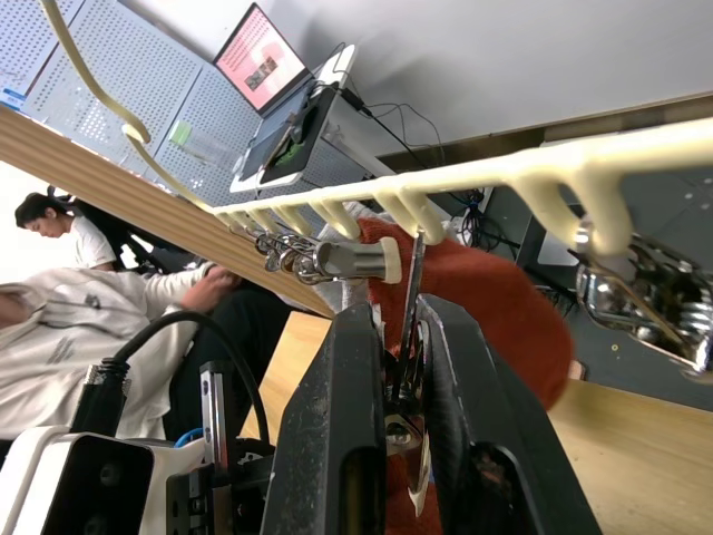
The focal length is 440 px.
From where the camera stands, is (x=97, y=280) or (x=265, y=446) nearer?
(x=265, y=446)

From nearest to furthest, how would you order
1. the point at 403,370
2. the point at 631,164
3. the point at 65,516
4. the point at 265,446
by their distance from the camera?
the point at 631,164, the point at 403,370, the point at 65,516, the point at 265,446

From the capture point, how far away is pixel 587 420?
0.299 meters

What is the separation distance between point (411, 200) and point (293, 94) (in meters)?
1.368

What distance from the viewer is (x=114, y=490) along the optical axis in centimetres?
15.0

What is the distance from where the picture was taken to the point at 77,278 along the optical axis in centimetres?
106.9

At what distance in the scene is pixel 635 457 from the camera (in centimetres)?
27.2

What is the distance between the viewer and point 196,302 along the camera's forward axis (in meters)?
1.096

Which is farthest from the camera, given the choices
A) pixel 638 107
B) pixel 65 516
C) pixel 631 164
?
pixel 638 107

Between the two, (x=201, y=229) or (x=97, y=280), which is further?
(x=97, y=280)

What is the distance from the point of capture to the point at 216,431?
0.565 ft

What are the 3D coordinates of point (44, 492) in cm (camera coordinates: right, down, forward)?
(-9.5, 6.9, 13.1)

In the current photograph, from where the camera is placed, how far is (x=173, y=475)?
164 mm

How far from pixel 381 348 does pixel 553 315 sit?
8.08 inches

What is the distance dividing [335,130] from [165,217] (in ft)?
2.530

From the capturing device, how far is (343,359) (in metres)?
0.072

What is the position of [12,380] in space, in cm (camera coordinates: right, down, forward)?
(-72.3, 24.1, 90.4)

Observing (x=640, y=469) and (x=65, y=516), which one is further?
(x=640, y=469)

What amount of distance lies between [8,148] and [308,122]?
809 mm

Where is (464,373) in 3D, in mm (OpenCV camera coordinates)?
(17, 17, 68)

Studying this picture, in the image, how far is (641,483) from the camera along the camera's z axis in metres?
0.265

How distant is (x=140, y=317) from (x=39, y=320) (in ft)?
0.688

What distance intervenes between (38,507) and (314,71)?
1.341 metres
